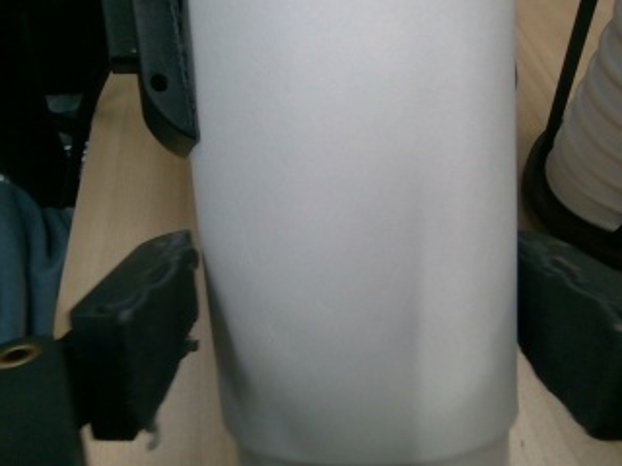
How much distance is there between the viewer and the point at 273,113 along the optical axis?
68mm

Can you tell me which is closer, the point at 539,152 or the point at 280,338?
the point at 280,338

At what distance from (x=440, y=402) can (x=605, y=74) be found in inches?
6.63

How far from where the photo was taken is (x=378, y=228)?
0.068 metres

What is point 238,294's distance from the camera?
0.246 feet

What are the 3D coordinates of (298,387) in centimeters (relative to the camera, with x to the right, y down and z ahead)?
(-0.2, 2.6, 7.1)

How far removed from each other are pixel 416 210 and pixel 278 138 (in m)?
0.025

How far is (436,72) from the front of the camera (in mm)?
66

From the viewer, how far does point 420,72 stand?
0.065 metres

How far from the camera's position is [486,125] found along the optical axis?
0.073 metres

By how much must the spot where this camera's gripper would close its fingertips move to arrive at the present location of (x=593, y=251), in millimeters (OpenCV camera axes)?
(129, 3, 93)

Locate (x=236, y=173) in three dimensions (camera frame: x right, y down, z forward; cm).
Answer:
(-1.3, -1.0, 7.3)

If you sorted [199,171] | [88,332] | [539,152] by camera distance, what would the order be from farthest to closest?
[539,152] → [199,171] → [88,332]

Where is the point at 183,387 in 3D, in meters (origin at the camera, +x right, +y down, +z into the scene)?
(-0.062, 0.075, 0.205)

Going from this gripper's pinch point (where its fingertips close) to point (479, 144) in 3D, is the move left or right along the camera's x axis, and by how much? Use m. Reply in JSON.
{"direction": "right", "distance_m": 0.019}

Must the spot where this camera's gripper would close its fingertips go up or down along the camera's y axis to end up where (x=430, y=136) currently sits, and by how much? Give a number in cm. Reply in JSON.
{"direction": "up", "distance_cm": 2.2}

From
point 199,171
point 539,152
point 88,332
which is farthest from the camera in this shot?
point 539,152

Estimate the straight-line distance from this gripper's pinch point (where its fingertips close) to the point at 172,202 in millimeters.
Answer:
192

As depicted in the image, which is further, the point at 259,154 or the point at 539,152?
the point at 539,152

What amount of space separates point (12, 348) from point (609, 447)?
20.6 centimetres

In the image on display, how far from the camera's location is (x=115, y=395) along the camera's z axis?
6.4 centimetres

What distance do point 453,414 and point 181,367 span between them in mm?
170

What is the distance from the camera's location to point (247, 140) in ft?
0.233

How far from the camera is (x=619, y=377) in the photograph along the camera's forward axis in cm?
6.2
